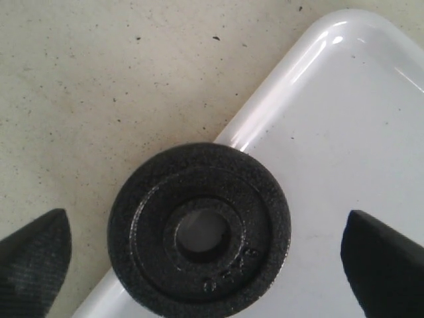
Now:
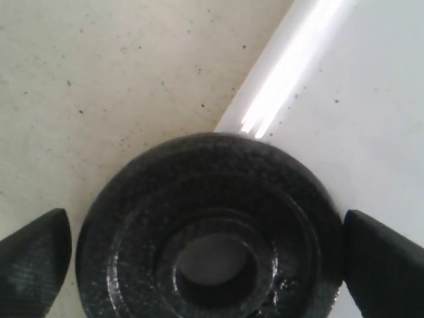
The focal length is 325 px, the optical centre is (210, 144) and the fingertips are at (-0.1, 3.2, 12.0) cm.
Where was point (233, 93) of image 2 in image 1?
[225, 123]
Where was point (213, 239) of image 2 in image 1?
[204, 213]
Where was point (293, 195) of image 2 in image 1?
[260, 188]
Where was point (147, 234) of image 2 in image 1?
[161, 205]
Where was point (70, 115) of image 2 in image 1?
[110, 121]
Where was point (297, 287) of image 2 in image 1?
[256, 255]
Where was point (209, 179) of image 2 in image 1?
[207, 171]
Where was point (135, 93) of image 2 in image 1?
[159, 113]
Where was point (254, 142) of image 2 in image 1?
[239, 152]
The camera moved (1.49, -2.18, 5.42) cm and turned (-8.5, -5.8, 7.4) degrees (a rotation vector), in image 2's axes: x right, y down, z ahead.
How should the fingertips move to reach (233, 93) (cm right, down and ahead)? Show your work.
Same point in image 1: (225, 123)
Lens distortion: small
With the camera's turn undone = (225, 123) rotated by (8.5, 5.8, -7.4) degrees = (253, 69)
Shift in y = 69 − 93 = -24 px
Pixels from centre = 69 − 144 = -75 px
Depth = (focal length × move down − pixels from centre × move ahead) ÷ shift = (325 × (-2.18) − (-75) × 5.42) ÷ (-24) = (-708.5 − (-406.5)) ÷ (-24) = -302 ÷ (-24) = 12.6 cm
Right of the camera = (x − centre x) × depth ÷ focal length = (233 − 210) × 12.6 ÷ 325 = 0.9 cm
Down from the camera = (y − centre y) × depth ÷ focal length = (93 − 144) × 12.6 ÷ 325 = -2.0 cm
From the fingertips = (right, down, depth) − fingertips = (0.9, -2.0, 12.6) − (-0.1, 3.2, 12.0) = (1.0, -5.2, 0.6) cm
Between the fingers? no
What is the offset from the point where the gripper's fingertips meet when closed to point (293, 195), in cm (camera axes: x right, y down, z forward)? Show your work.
Same point in image 1: (260, 188)
Lens distortion: small
With the camera's turn undone = (260, 188) rotated by (8.5, 5.8, -7.4) degrees = (296, 131)
Shift in y = 131 − 195 = -64 px
Pixels from centre = 131 − 144 = -13 px
Depth = (focal length × move down − pixels from centre × move ahead) ÷ shift = (325 × (-2.18) − (-13) × 5.42) ÷ (-64) = (-708.5 − (-70.46)) ÷ (-64) = -638.04 ÷ (-64) = 10.0 cm
Right of the camera = (x − centre x) × depth ÷ focal length = (293 − 210) × 10.0 ÷ 325 = 2.6 cm
Down from the camera = (y − centre y) × depth ÷ focal length = (195 − 144) × 10.0 ÷ 325 = 1.6 cm
From the fingertips = (right, down, depth) − fingertips = (2.6, 1.6, 10.0) − (-0.1, 3.2, 12.0) = (2.7, -1.6, -2.0) cm
Between the fingers? no
